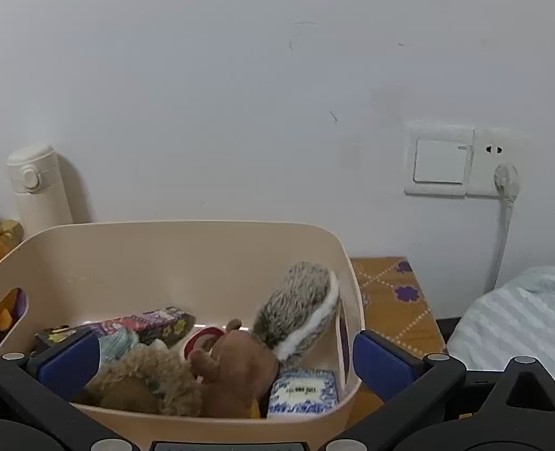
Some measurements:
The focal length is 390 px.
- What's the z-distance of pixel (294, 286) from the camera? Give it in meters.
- Approx. 0.289 m.
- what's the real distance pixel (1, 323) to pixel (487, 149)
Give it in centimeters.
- Approx. 61.0 cm.
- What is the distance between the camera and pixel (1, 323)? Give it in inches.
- Approx. 13.9 in.
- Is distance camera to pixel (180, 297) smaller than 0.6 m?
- Yes.
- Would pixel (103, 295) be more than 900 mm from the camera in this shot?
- No.
